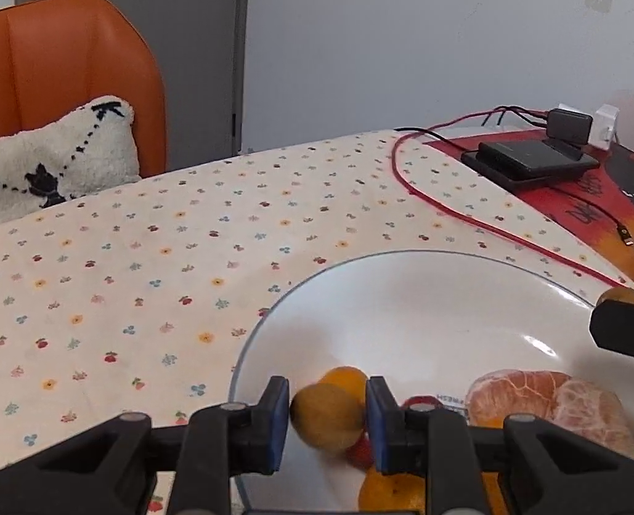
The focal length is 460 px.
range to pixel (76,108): 65.8 cm
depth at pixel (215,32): 164.3 cm
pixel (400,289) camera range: 24.2 cm
